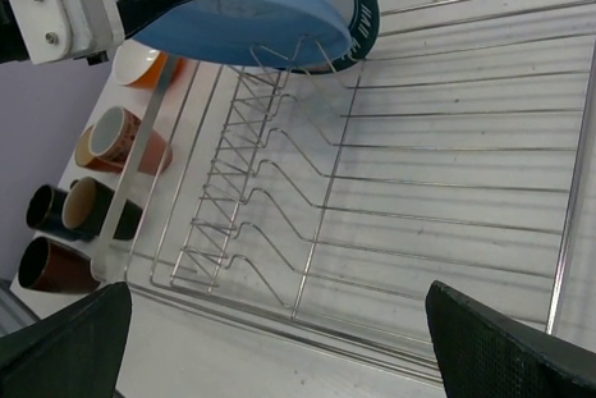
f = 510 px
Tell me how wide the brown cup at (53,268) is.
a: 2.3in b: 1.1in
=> a
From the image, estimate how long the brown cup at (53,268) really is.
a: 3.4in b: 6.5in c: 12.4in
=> a
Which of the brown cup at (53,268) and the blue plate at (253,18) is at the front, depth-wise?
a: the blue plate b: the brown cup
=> a
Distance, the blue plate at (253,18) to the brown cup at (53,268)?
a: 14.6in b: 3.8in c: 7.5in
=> a
